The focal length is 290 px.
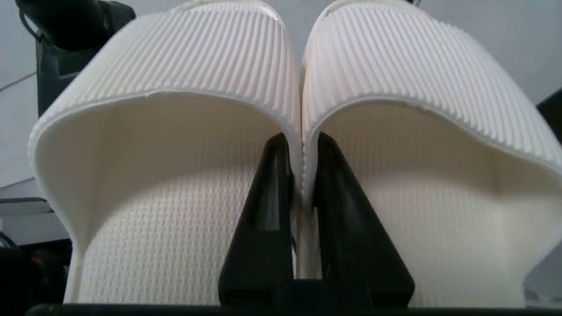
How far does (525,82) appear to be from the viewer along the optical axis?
0.41 m
